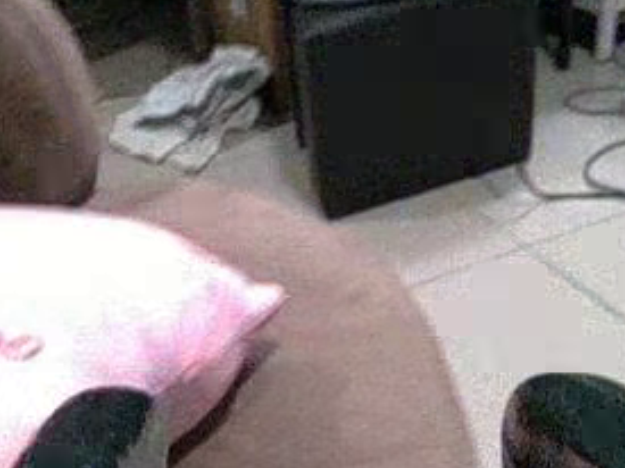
Operator: what is distance between the surface at (201, 89) and the surface at (398, 332)
(in inches) Reply in plain English.
Robot: I'd say 45.7 inches.
Operator: Say which is nearer to the lens: the surface at (223, 385) or the surface at (201, 89). Reply in plain English.
Robot: the surface at (223, 385)
Operator: How much greater is the camera distance to the surface at (26, 119) than to the surface at (37, 305) in inches? Reply in plain English.
Robot: It's 15.2 inches farther away.
Operator: In terms of depth, which comes first from the camera: the surface at (212, 421) or the surface at (398, 332)? Reply in plain English.
Robot: Going with the surface at (212, 421).
Operator: Depth estimate for the surface at (223, 466), please. (in inches) Reply in plain English.
Robot: It's about 19.0 inches away.
Operator: I want to know how far the surface at (212, 421) is from the surface at (223, 466). (in inches) Reply in plain English.
Robot: Roughly 1.4 inches.
